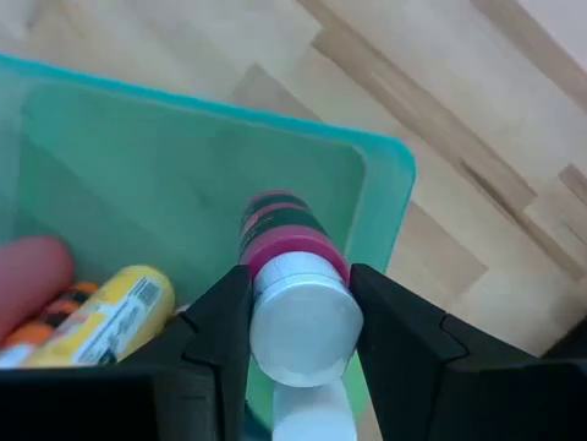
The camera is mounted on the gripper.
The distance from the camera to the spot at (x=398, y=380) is 7.8 centimeters.
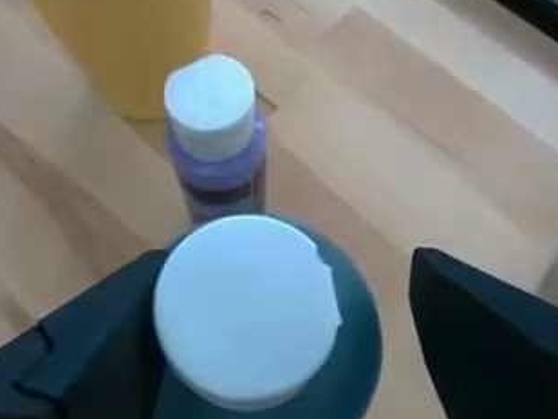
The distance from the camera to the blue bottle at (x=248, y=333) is 8.3 centimeters.
